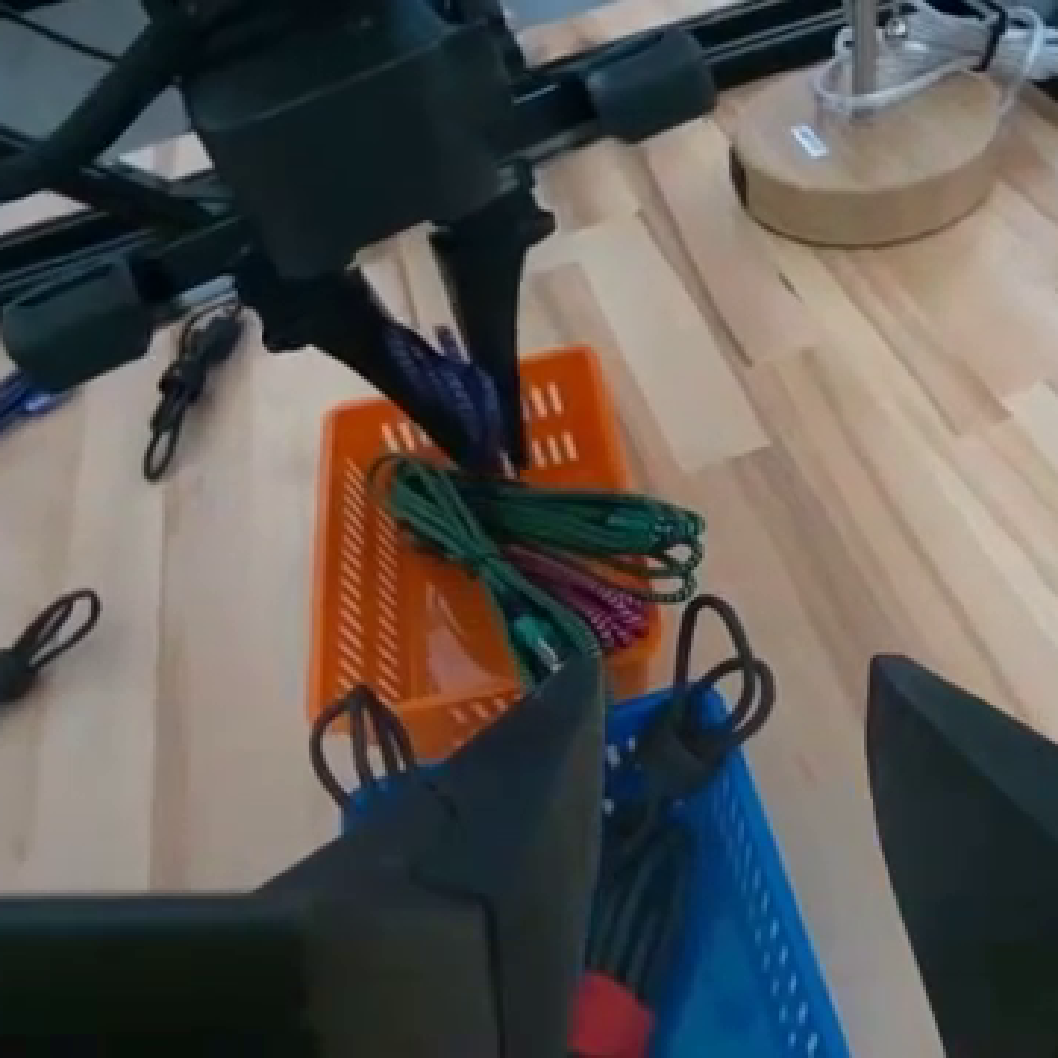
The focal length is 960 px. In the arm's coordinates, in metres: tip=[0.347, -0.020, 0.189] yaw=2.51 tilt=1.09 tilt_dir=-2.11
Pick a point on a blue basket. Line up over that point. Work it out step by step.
Blue basket: at (750, 1000)
Where the gripper would land: (809, 1029)
Offset right in the image ≈ -0.017 m
Offset up in the image ≈ 0.021 m
Image right, in the arm's axes = (cos(yaw), sin(yaw)) = (cos(2.51), sin(2.51)) = (-0.807, 0.590)
Image up, in the arm's axes = (-sin(yaw), cos(yaw)) = (-0.590, -0.807)
Move = offset right · image right + offset up · image up = -0.017 · (-0.807, 0.590) + 0.021 · (-0.590, -0.807) = (0.001, -0.027) m
New position = tip + move = (0.347, -0.020) + (0.001, -0.027) = (0.348, -0.047) m
Length of the move = √(0.001² + (-0.027)²) = 0.027 m
Lined up to begin with (within 0.02 m)? 0.027 ≥ 0.02, so no
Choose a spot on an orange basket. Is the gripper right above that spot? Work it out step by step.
Orange basket: at (409, 636)
Where the gripper would land: (809, 1029)
Offset right in the image ≈ -0.140 m
Offset up in the image ≈ 0.156 m
Image right, in the arm's axes = (cos(yaw), sin(yaw)) = (cos(2.51), sin(2.51)) = (-0.807, 0.590)
Image up, in the arm's axes = (-sin(yaw), cos(yaw)) = (-0.590, -0.807)
Move = offset right · image right + offset up · image up = -0.140 · (-0.807, 0.590) + 0.156 · (-0.590, -0.807) = (0.021, -0.208) m
New position = tip + move = (0.347, -0.020) + (0.021, -0.208) = (0.368, -0.228) m
Length of the move = √(0.021² + (-0.208)²) = 0.209 m
Lined up (within 0.02 m)? 0.209 ≥ 0.02, so no
